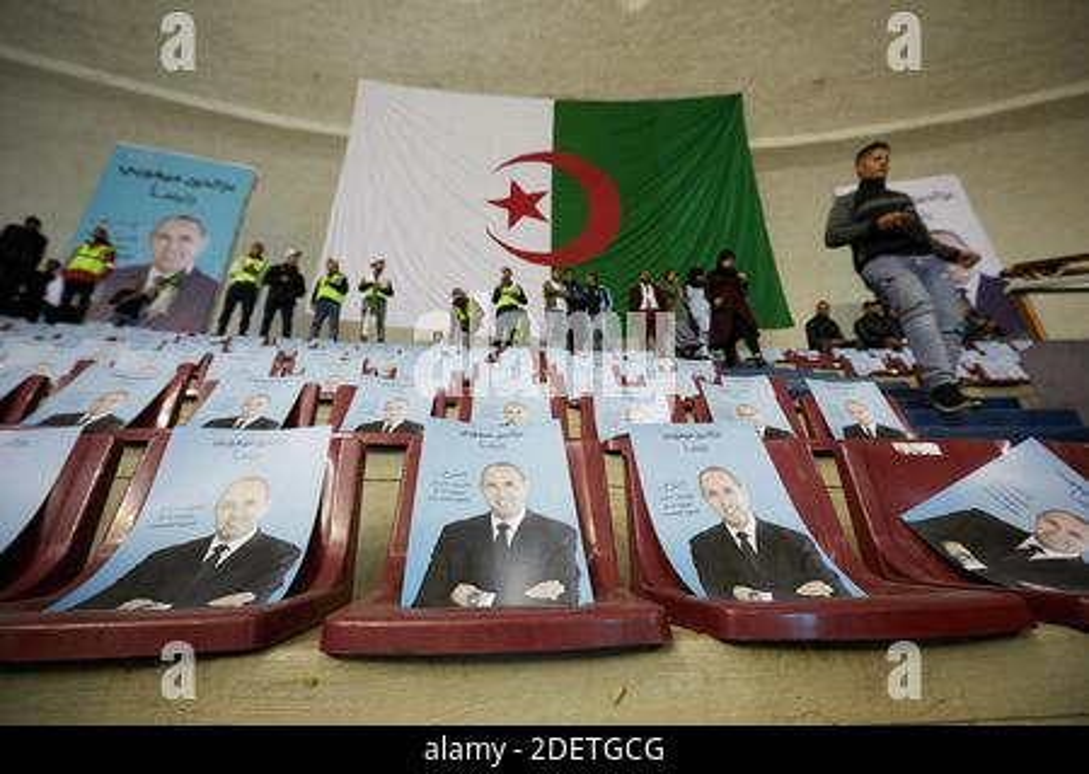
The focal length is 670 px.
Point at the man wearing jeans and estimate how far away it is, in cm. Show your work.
Pixel: (906, 272)
Edges: (855, 156), (966, 407)
Span in the image = sqrt((966 - 855)^2 + (407 - 156)^2) = 274 px
Actual span: about 190.1 cm
Depth = focal length * actual span / span in the image = 670 * 190.1 / 274 = 464.8 cm
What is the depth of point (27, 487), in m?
2.80
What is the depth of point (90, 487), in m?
2.84
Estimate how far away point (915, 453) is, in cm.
305.5
